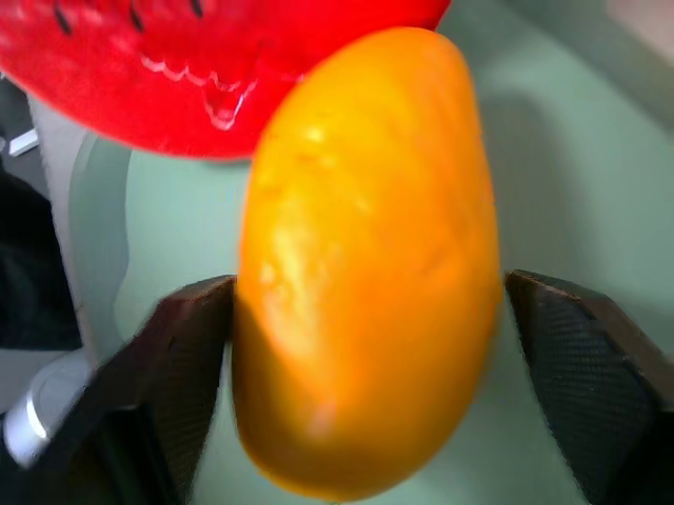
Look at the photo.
Depth estimate for the surface at column 488, row 293, please. Approximately 7.8 cm.
What depth does the camera see the surface at column 357, row 165 at? Approximately 7.3 cm.
Which is the far one, the surface at column 567, row 76 or the surface at column 467, row 245? The surface at column 567, row 76.
What's the depth of the surface at column 524, row 308 in this frame? Approximately 8.9 cm.
In this picture, how far from the camera is the surface at column 127, row 358? Approximately 6.4 cm.
Depth to the surface at column 379, row 395, please. Approximately 7.2 cm.
Taking depth into account, what's the distance between the surface at column 467, row 245 and the surface at column 488, row 293? Approximately 1.1 cm.
